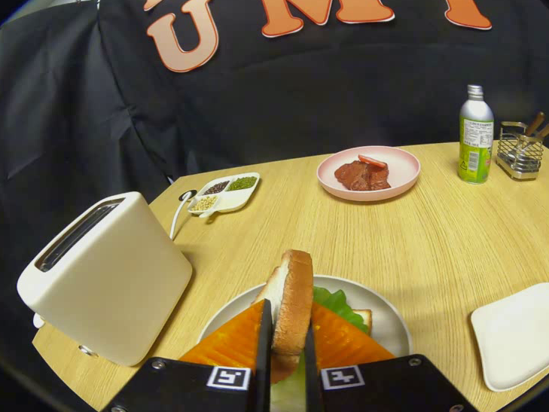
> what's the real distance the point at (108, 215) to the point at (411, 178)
43.9 cm
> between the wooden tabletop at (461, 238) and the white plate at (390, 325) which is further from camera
the wooden tabletop
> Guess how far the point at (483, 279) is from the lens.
19.2 cm
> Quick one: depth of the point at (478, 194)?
31.4 cm
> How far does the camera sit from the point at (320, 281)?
24.0 cm
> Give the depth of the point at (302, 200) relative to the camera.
45.6 cm
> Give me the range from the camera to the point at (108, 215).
21.6 cm
